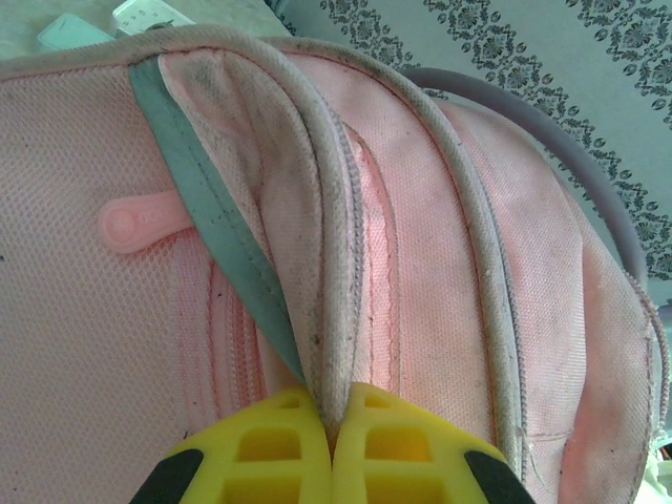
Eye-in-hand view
In camera coordinates, pixel [341, 287] has a depth of 8 centimeters.
In camera coordinates, pixel [528, 88] has a depth of 61 centimeters.
In camera coordinates, pixel [587, 131] has a depth of 59 centimeters.
In camera coordinates, pixel [455, 444] has a depth of 7 centimeters.
In camera coordinates, pixel [391, 44] has a depth of 70 centimeters.
